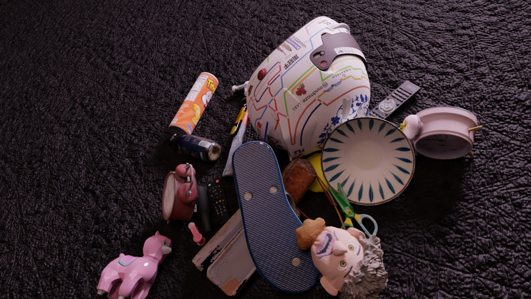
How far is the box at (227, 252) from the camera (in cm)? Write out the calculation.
Edge pixels: (240, 211), (192, 262)
True span parallel to the image plane ≈ 14.3 cm
Span in pixels = sqrt((240 - 192)^2 + (262 - 211)^2) = 70 px
Focal length ≈ 380 px
Distance from the camera = focal length * true span / span in pixels = 380 * 14.3 / 70 = 77.6 cm
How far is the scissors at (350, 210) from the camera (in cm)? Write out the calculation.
Edge pixels: (329, 187), (374, 235)
True span parallel to the image plane ≈ 12.7 cm
Span in pixels = sqrt((374 - 329)^2 + (235 - 187)^2) = 66 px
Distance from the camera = focal length * true span / span in pixels = 380 * 12.7 / 66 = 73.1 cm
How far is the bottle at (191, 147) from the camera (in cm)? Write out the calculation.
Edge pixels: (168, 139), (220, 153)
True span parallel to the image plane ≈ 14.2 cm
Span in pixels = sqrt((220 - 168)^2 + (153 - 139)^2) = 54 px
Distance from the camera = focal length * true span / span in pixels = 380 * 14.2 / 54 = 99.9 cm
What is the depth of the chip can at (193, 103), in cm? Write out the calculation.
Edge pixels: (211, 73), (177, 133)
True span parallel to the image plane ≈ 19.7 cm
Span in pixels = sqrt((211 - 177)^2 + (133 - 73)^2) = 69 px
Distance from the camera = focal length * true span / span in pixels = 380 * 19.7 / 69 = 108.5 cm
